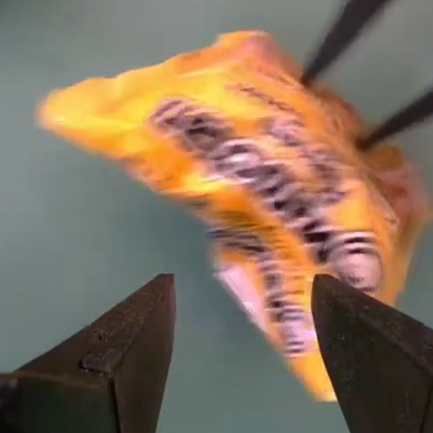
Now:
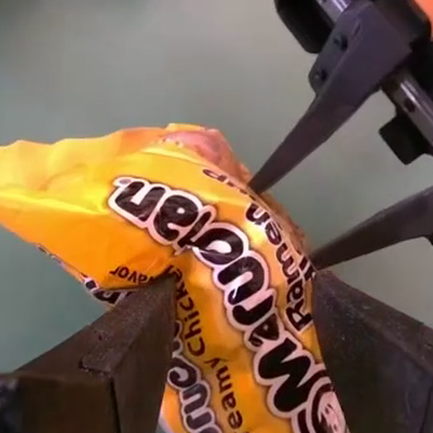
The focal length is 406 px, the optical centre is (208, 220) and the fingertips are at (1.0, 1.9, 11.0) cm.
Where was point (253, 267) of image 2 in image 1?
[274, 168]
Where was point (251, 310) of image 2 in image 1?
[284, 200]
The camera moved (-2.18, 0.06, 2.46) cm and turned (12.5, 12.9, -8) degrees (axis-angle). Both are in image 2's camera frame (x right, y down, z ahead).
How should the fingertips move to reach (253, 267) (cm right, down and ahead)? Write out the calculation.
Same point in image 1: (274, 168)
Lens distortion: small
Corrected for the turn = (274, 168) rotated by (-12.5, -12.9, 8) degrees = (182, 260)
Parallax in x = 182 - 253 = -71 px
Pixels from centre = 182 - 208 = -26 px
Depth = (focal length · move right - pixels from centre · move ahead) / parallax = (406 · (-2.18) - (-26) · 2.46) / (-71) = (-885.08 - (-63.96)) / (-71) = -821.12 / (-71) = 11.6 cm
Right of the camera = (x - centre x) · depth / focal length = (253 - 208) · 11.6 / 406 = 1.3 cm
Down from the camera = (y - centre y) · depth / focal length = (267 - 220) · 11.6 / 406 = 1.3 cm
From the fingertips = (right, down, depth) - fingertips = (1.3, 1.3, 11.6) - (1.0, 1.9, 11.0) = (0.3, -0.6, 0.6) cm
If I closed now, would that point be between the fingertips? maybe
